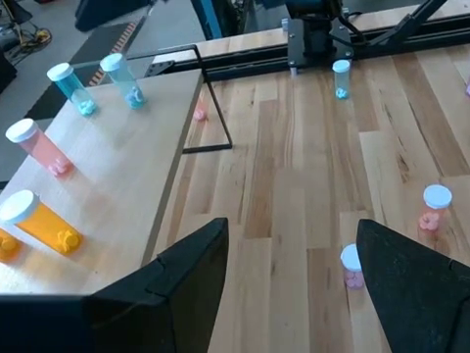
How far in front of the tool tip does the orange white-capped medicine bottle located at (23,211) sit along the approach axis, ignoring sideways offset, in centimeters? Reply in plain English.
The along-axis distance from the fingertips to the orange white-capped medicine bottle located at (23,211) works out to 10.7 centimeters.
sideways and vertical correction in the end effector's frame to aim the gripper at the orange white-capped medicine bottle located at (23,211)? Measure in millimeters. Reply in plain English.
To line the gripper up with the orange white-capped medicine bottle located at (23,211) in its own frame, it should move 188 millimeters to the left and 43 millimeters down.
